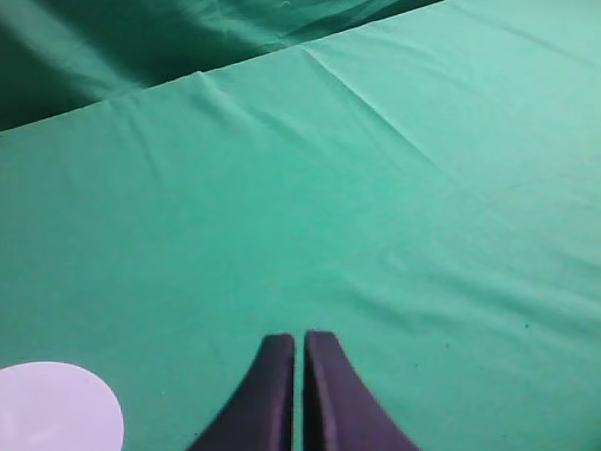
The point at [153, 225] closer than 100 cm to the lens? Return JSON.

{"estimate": true}

